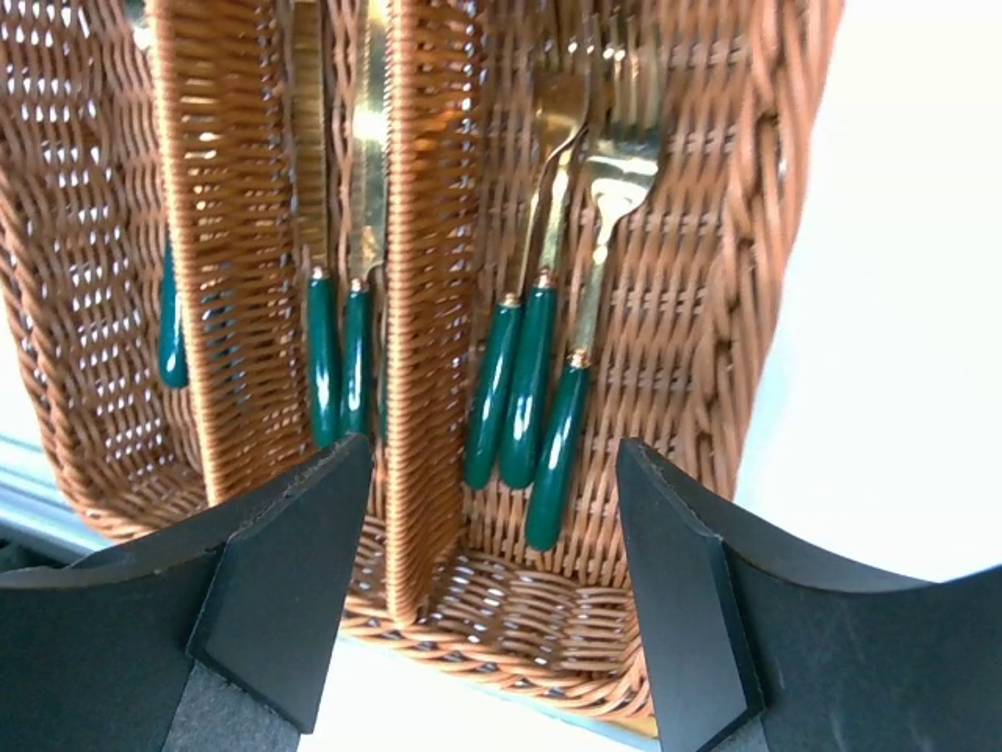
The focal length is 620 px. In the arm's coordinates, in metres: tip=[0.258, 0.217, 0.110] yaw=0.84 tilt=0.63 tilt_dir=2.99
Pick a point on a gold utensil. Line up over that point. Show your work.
Gold utensil: at (623, 129)
Going straight down, the gripper lands at: (585, 352)
Gap right in the picture ≈ 0.009 m
Gap up in the picture ≈ 0.074 m
Picture right, in the arm's axes = (cos(yaw), sin(yaw)) = (cos(0.84), sin(0.84)) = (0.667, 0.745)
Picture up, in the arm's axes = (-sin(yaw), cos(yaw)) = (-0.745, 0.667)
Move = gap right × picture right + gap up × picture up = 0.009 × (0.667, 0.745) + 0.074 × (-0.745, 0.667) = (-0.049, 0.056) m
New position = tip + move = (0.258, 0.217) + (-0.049, 0.056) = (0.209, 0.273) m
Distance to move = √((-0.049)² + 0.056²) = 0.074 m
Lined up before moving (within 0.02 m)? 0.074 ≥ 0.02, so no
